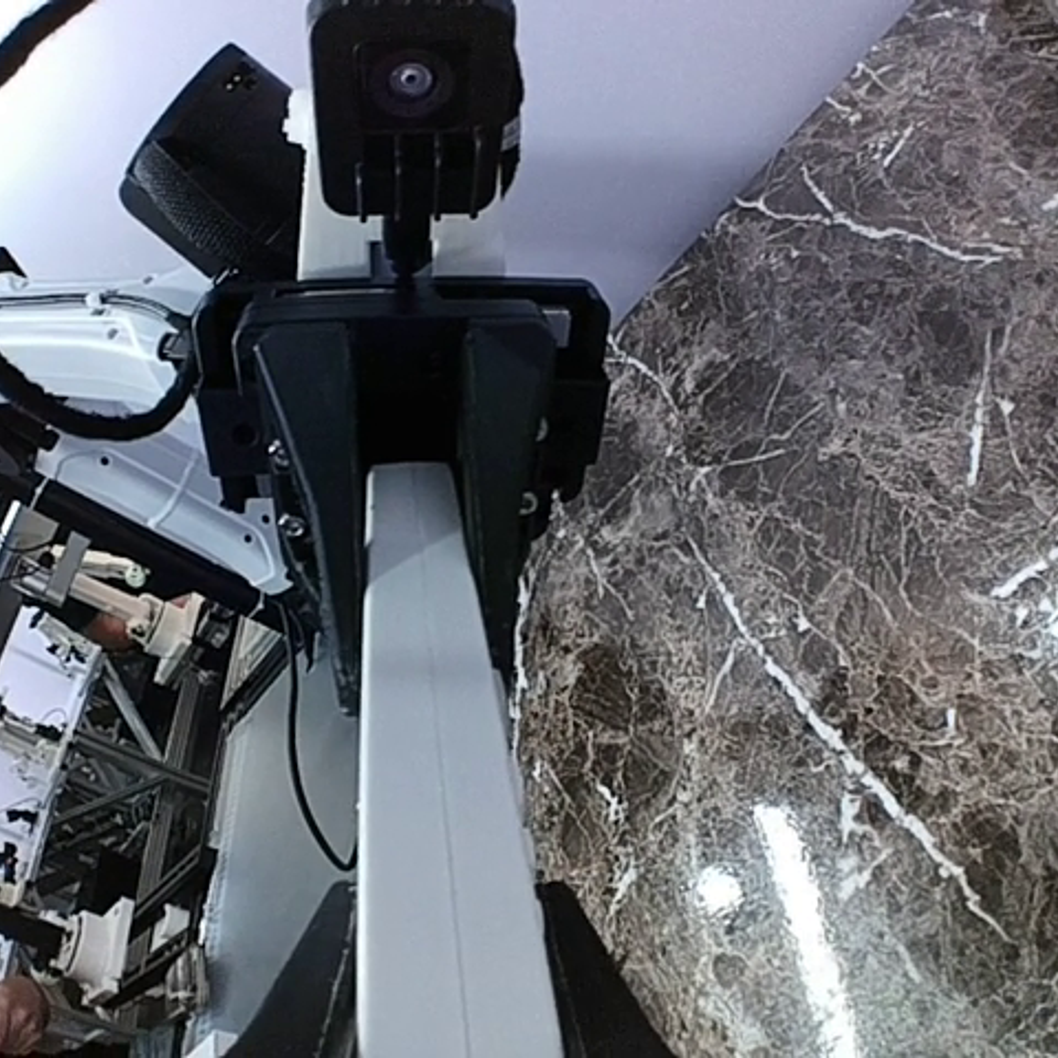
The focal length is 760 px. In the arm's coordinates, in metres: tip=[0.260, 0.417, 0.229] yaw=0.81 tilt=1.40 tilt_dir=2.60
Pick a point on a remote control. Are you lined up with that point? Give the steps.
Remote control: pixel (430, 750)
Spot straight below the gripper: (964, 981)
Error right in the image ≈ 0.011 m (measured parallel to the ground, though from here the point appears left of the landing spot)
Error up in the image ≈ 0.016 m
Image right, in the arm's axes = (cos(yaw), sin(yaw)) = (cos(0.81), sin(0.81)) = (0.689, 0.724)
Image up, in the arm's axes = (-sin(yaw), cos(yaw)) = (-0.724, 0.689)
Move = error right × image right + error up × image up = 0.011 × (0.689, 0.724) + 0.016 × (-0.724, 0.689) = (-0.004, 0.019) m
New position = tip + move = (0.260, 0.417) + (-0.004, 0.019) = (0.256, 0.436) m
Distance to move = √((-0.004)² + 0.019²) = 0.019 m
Lined up (within 0.02 m)? 0.019 < 0.02, so yes
